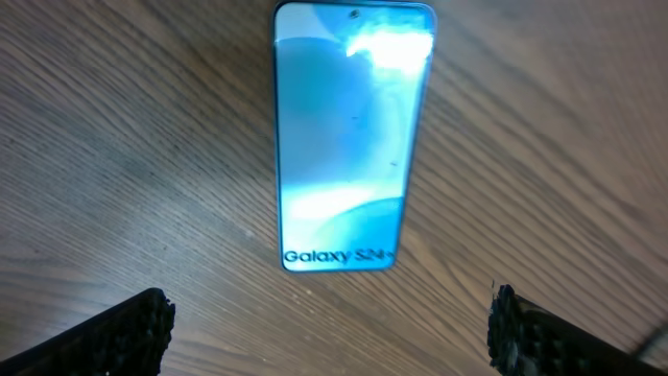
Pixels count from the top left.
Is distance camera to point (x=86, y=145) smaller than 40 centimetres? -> Yes.
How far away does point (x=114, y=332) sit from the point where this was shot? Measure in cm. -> 7.4 centimetres, roughly.
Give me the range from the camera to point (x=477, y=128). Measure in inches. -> That's 7.7 inches.
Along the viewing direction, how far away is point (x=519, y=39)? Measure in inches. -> Looks like 6.9 inches.
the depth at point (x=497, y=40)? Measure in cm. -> It's roughly 17.5 centimetres from the lens.
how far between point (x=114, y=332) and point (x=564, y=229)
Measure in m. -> Close to 0.268 metres.
